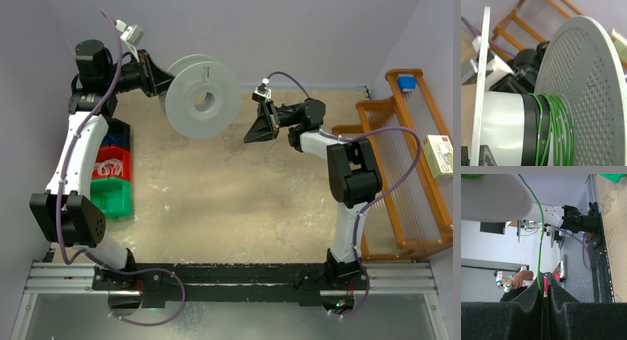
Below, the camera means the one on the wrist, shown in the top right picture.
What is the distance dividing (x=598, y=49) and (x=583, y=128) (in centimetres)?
4.5

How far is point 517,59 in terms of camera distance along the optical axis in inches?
17.86

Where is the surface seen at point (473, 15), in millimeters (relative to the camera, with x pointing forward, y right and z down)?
(894, -252, -242)

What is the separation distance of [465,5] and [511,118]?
82.5 centimetres

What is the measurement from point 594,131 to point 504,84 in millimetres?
243

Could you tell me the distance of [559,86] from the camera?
193 millimetres

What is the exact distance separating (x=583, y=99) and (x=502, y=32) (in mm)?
612

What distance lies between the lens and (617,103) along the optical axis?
12.4cm

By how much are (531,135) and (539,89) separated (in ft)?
0.261

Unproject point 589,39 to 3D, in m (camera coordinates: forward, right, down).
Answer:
(0.161, 0.025, -0.025)

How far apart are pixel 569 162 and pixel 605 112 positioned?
0.144 feet

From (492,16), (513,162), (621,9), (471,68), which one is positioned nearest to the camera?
(513,162)

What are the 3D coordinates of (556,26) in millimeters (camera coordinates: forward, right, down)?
(827, 32, -172)

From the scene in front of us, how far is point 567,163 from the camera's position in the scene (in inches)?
6.17

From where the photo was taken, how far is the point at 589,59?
0.156 metres

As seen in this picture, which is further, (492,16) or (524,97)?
(492,16)

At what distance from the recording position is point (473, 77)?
1.167 feet

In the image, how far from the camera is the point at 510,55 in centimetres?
91.2

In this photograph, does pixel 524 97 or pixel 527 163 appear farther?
pixel 524 97

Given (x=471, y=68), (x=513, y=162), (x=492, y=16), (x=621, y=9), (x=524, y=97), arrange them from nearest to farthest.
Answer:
(x=513, y=162), (x=524, y=97), (x=471, y=68), (x=621, y=9), (x=492, y=16)

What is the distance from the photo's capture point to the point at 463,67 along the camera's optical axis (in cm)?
35.4

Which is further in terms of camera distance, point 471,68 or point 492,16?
point 492,16

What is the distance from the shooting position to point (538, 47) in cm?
47.8
